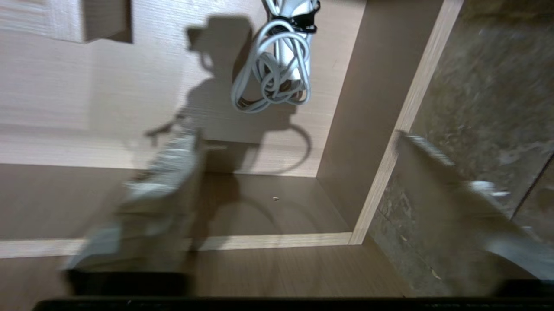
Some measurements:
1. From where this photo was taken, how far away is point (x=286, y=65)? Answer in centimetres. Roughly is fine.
31cm.
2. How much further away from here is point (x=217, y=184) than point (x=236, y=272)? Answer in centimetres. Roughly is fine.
9cm.
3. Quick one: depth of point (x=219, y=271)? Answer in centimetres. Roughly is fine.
27cm.
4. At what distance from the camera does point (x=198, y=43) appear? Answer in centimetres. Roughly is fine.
30cm.
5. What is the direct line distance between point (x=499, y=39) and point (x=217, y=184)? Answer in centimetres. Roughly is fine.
35cm.
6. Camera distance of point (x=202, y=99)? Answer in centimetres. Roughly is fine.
33cm.
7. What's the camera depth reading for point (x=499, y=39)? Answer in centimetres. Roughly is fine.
28cm.
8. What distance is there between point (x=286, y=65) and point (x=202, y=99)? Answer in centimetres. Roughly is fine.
11cm.
